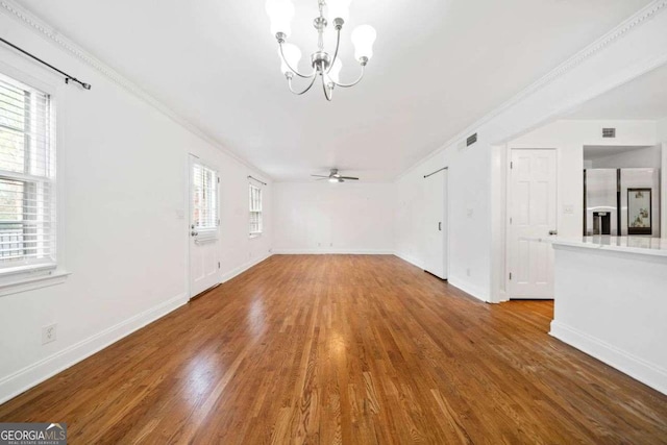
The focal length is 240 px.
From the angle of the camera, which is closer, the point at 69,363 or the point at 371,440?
the point at 371,440

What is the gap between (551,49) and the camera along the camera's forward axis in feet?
6.64

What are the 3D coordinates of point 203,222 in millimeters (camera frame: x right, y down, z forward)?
(-2167, 0, 4086)

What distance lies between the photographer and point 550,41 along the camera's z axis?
6.33 ft

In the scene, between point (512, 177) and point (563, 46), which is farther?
point (512, 177)

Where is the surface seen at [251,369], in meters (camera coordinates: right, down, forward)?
(-0.65, 1.16, 1.94)

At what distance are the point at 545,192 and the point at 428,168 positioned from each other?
7.81 feet

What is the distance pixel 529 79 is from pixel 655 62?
915 mm

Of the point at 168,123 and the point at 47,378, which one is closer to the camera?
the point at 47,378

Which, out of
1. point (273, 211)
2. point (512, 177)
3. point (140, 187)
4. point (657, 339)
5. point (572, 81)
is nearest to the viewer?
point (657, 339)

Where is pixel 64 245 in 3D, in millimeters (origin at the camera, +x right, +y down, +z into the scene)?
(-2133, 182, 1938)

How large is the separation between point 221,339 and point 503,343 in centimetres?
276

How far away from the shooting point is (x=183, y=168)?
3.52m

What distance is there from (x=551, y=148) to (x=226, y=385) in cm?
489

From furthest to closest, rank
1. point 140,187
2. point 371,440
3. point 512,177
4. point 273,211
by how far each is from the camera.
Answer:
point 273,211, point 512,177, point 140,187, point 371,440

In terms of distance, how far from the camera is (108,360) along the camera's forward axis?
208 cm

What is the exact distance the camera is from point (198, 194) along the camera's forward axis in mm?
3932

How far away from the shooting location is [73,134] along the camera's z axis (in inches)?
79.7

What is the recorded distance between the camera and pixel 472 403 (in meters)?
1.58

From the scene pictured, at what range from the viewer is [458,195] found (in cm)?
433

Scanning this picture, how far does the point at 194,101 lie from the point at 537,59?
11.6 feet

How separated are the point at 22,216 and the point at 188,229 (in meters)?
1.88

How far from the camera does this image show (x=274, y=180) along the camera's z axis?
8.56 meters
